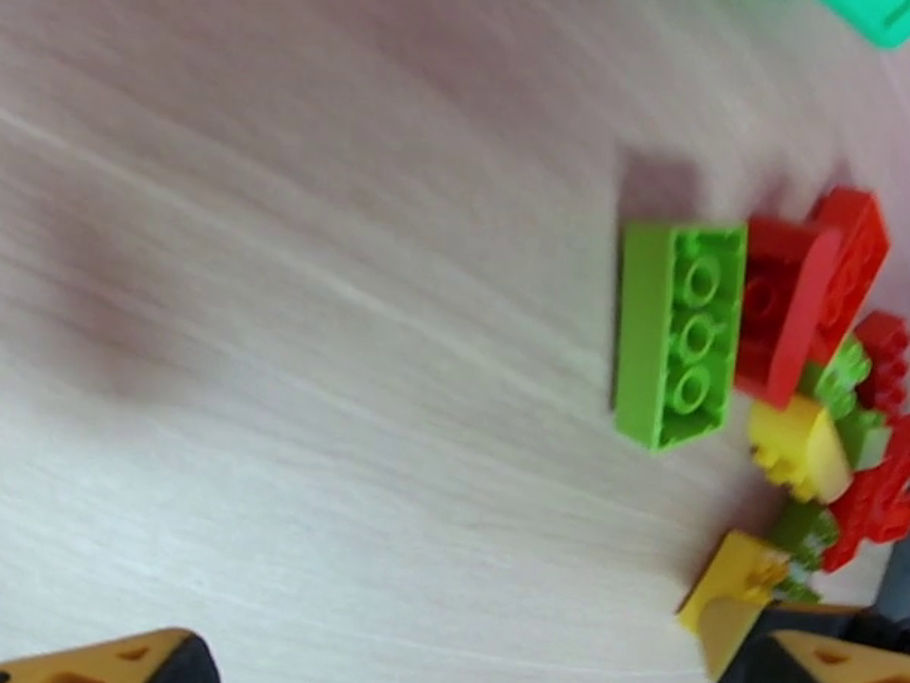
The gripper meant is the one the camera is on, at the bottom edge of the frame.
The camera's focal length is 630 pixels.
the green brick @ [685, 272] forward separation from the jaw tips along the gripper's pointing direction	9.7 centimeters
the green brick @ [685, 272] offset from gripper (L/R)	right 5.4 centimeters
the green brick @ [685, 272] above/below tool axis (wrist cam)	up 3.2 centimeters
